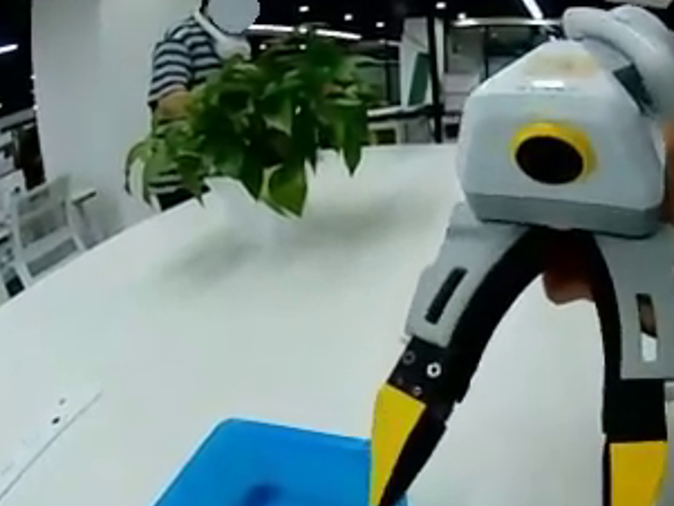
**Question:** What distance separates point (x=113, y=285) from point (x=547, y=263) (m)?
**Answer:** 0.741 m

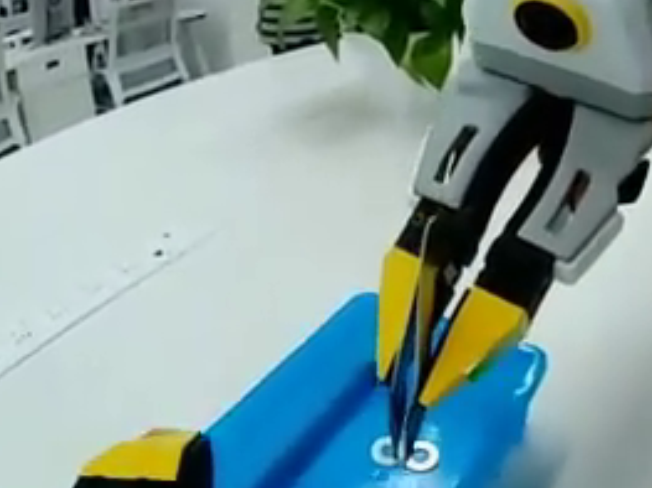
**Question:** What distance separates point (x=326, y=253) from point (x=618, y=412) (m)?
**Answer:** 0.277 m

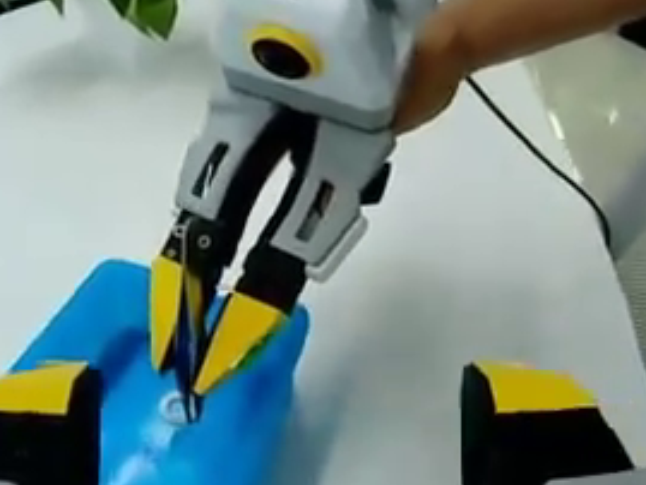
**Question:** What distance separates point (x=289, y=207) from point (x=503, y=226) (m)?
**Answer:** 0.269 m

